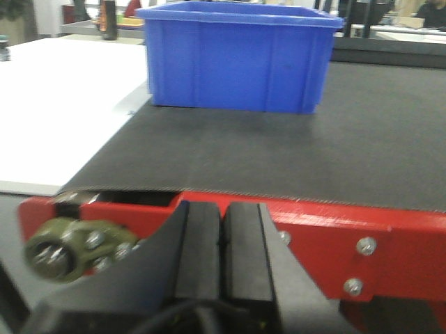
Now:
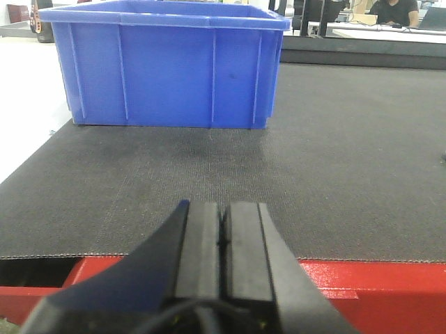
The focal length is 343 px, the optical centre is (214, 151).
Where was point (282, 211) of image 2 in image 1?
[330, 173]
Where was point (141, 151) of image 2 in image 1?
[210, 126]
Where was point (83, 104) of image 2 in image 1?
[162, 88]
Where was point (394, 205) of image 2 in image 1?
[426, 175]
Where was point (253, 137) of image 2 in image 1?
[303, 120]
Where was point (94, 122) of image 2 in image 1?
[168, 104]
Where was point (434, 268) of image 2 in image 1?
out of view
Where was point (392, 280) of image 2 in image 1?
[420, 220]
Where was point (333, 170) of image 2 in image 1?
[374, 148]
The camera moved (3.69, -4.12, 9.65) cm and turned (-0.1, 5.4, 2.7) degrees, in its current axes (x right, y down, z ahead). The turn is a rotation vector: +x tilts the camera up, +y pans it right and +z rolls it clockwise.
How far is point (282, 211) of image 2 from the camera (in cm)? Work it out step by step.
In image 1: (330, 173)
Lens distortion: small
With the camera's turn undone = (330, 173) rotated by (0.1, -5.4, -2.7) degrees = (296, 167)
Disparity in y = 167 − 211 = -44 px
Pixels from centre = 167 − 151 = 16 px
Depth = (focal length × move down − pixels from centre × move ahead) ÷ disparity = (343 × (-4.12) − 16 × 9.65) ÷ (-44) = (-1413.16 − 154.4) ÷ (-44) = -1567.56 ÷ (-44) = 35.6 cm
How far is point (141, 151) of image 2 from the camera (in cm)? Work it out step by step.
In image 1: (210, 126)
Lens distortion: small
With the camera's turn undone = (210, 126) rotated by (0.1, -5.4, -2.7) degrees = (176, 126)
Disparity in x = 176 − 141 = 35 px
Pixels from centre = 176 − 214 = -38 px
Depth = (focal length × move right − pixels from centre × move ahead) ÷ disparity = (343 × 3.69 − (-38) × 9.65) ÷ 35 = (1265.67 − (-366.7)) ÷ 35 = 1632.37 ÷ 35 = 46.6 cm
